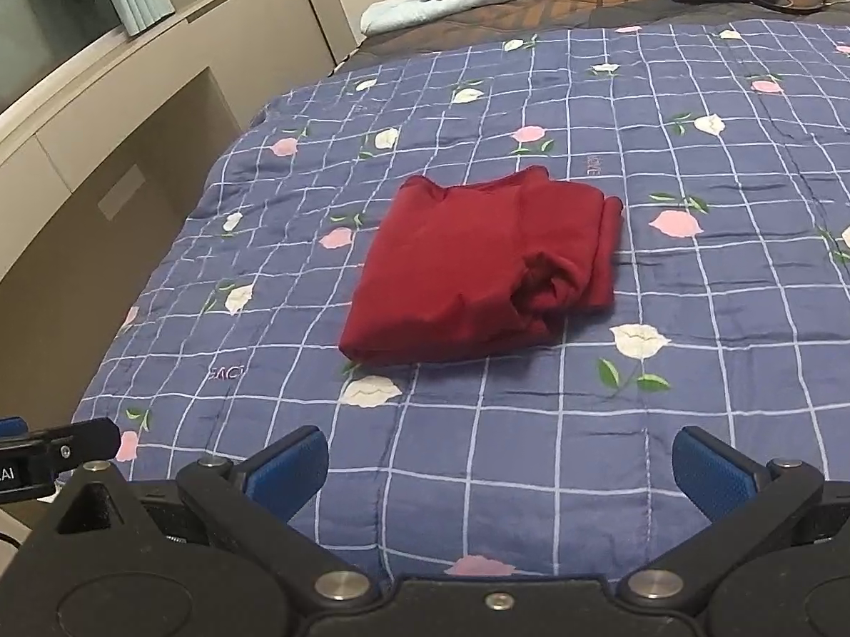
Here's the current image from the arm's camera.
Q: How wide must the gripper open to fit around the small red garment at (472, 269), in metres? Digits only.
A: 0.24
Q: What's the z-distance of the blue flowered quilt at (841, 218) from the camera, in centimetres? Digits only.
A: 49
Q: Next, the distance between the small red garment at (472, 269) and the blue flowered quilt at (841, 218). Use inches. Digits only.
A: 16
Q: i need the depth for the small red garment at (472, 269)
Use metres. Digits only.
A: 0.47
